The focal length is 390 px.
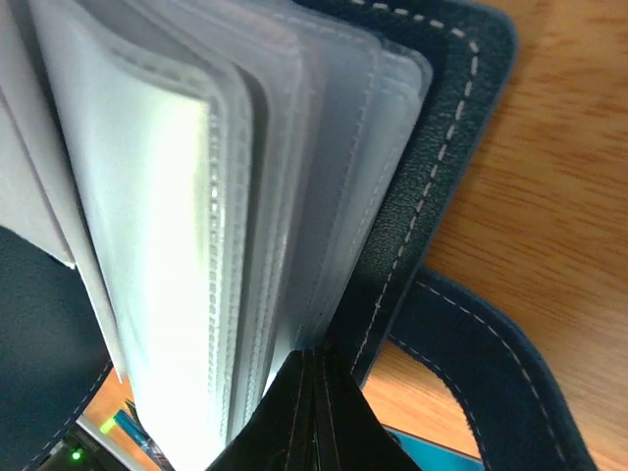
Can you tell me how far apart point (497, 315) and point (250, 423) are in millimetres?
44

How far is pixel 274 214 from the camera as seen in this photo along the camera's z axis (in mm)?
65

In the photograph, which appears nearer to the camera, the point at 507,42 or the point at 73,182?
the point at 507,42

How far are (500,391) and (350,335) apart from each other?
0.029 metres

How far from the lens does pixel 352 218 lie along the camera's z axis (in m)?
0.065

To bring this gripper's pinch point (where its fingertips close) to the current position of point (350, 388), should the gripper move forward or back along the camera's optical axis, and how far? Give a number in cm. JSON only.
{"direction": "back", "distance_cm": 2.5}

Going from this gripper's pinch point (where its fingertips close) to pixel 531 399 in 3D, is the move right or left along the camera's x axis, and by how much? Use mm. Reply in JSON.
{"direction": "right", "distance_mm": 37}

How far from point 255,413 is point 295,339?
24mm

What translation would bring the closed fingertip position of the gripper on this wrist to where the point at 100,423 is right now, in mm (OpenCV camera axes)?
(-190, 138, 248)

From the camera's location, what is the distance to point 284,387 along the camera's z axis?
2.82 inches

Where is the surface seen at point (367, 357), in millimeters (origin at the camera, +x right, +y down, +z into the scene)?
(12, 27, 82)

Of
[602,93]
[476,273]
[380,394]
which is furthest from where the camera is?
[380,394]

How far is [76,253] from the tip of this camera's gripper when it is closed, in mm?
72

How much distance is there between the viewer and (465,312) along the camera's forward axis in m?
0.066

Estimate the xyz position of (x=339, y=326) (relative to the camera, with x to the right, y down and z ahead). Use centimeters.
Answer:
(0.6, 2.0, 8.1)

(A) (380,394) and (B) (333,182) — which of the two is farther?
(A) (380,394)

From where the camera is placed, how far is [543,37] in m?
0.043

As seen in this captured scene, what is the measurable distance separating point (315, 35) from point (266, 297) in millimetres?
47

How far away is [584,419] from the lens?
0.067 m

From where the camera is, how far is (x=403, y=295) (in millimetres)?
71

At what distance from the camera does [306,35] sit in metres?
0.052

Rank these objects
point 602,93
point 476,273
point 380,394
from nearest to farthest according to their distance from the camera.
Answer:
point 602,93, point 476,273, point 380,394

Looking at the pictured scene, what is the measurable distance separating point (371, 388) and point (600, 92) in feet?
0.255

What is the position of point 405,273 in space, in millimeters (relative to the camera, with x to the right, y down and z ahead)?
(17, 7, 68)

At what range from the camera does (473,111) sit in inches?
1.99

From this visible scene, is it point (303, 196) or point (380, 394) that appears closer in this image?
point (303, 196)
